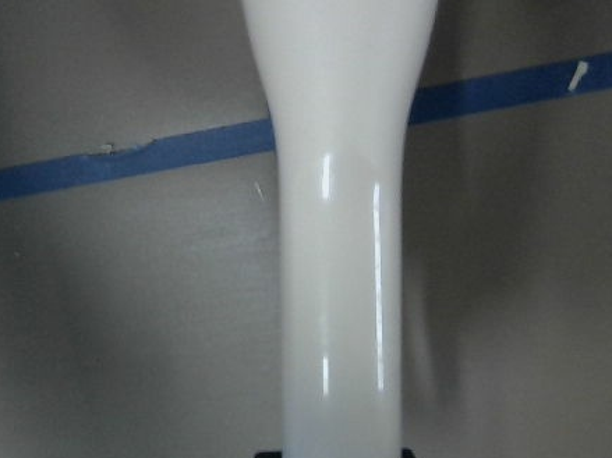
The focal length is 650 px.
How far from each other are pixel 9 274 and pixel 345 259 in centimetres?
13.9

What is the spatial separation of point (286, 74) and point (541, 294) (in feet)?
0.386

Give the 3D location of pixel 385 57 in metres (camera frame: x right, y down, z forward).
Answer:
(0.014, -0.031, 0.119)

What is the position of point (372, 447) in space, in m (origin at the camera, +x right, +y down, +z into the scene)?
(0.012, 0.041, 0.120)

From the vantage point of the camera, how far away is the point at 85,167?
0.199m

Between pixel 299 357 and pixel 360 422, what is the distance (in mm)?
17

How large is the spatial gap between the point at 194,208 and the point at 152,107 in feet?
0.106

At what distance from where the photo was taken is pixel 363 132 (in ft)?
0.390

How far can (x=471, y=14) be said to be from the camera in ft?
0.593

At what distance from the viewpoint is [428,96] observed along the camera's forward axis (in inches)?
7.35

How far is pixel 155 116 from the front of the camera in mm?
194

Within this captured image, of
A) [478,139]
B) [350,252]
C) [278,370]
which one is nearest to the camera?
[350,252]

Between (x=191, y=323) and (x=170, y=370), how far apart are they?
0.062 feet

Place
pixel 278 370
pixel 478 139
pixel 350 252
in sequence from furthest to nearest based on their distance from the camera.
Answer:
pixel 278 370
pixel 478 139
pixel 350 252

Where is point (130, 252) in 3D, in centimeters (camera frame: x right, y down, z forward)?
(-5.6, 0.8, 20.4)

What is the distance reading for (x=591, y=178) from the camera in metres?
0.189

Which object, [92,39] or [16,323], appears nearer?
[92,39]

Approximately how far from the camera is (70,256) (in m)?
0.206

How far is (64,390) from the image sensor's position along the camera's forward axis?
21.8cm

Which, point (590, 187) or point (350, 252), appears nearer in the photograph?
point (350, 252)

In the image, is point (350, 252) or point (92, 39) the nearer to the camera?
point (350, 252)

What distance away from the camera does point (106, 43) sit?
0.190 m
